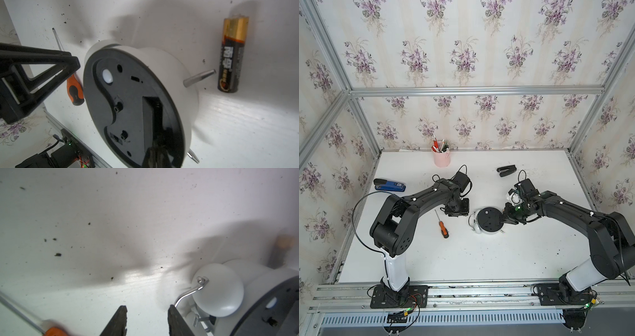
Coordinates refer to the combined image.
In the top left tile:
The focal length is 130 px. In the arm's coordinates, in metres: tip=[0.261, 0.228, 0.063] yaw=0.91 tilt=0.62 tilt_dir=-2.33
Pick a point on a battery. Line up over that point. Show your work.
Battery: at (233, 54)
Spot straight below the gripper: (186, 111)
Offset right in the picture ≈ 0.032 m
Offset up in the picture ≈ 0.064 m
Picture right, in the arm's axes = (cos(yaw), sin(yaw)) = (cos(0.91), sin(0.91)) = (0.614, 0.790)
Picture up, in the arm's axes = (-sin(yaw), cos(yaw)) = (-0.790, 0.614)
Move = offset right * picture right + offset up * picture up = 0.032 * (0.614, 0.790) + 0.064 * (-0.790, 0.614) = (-0.031, 0.065) m
Goal = tip + move = (0.261, 0.228) + (-0.031, 0.065) = (0.230, 0.293) m
Length of the move = sqrt((-0.031)^2 + 0.065^2) = 0.072 m
Lined up already (within 0.02 m)? 0.072 >= 0.02, so no
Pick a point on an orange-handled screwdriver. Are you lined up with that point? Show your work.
Orange-handled screwdriver: at (74, 91)
Spot straight below the gripper: (186, 111)
Offset right in the picture ≈ -0.226 m
Offset up in the picture ≈ -0.040 m (as if seen from straight overhead; perspective puts the point's pixel above the landing spot)
Picture right, in the arm's axes = (cos(yaw), sin(yaw)) = (cos(0.91), sin(0.91)) = (0.614, 0.790)
Picture up, in the arm's axes = (-sin(yaw), cos(yaw)) = (-0.790, 0.614)
Move = offset right * picture right + offset up * picture up = -0.226 * (0.614, 0.790) + (-0.040) * (-0.790, 0.614) = (-0.107, -0.203) m
Goal = tip + move = (0.261, 0.228) + (-0.107, -0.203) = (0.154, 0.025) m
Length of the move = sqrt((-0.107)^2 + (-0.203)^2) = 0.229 m
Lined up (within 0.02 m)? 0.229 >= 0.02, so no
